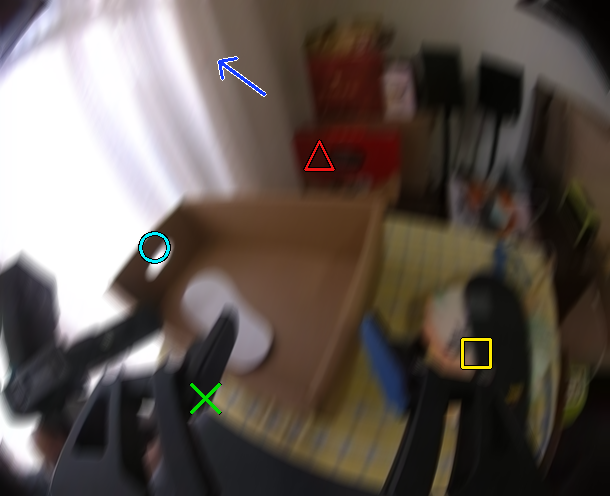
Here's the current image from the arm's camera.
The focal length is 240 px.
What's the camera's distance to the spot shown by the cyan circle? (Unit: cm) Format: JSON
{"value_cm": 38.6}
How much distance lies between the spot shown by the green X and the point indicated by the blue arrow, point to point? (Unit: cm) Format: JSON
{"value_cm": 52.1}
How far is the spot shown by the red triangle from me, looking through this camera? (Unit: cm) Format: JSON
{"value_cm": 68.0}
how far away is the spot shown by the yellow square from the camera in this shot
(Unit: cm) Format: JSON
{"value_cm": 17.8}
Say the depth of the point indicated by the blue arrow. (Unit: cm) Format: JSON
{"value_cm": 33.0}
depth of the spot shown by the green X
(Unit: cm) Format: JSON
{"value_cm": 6.5}
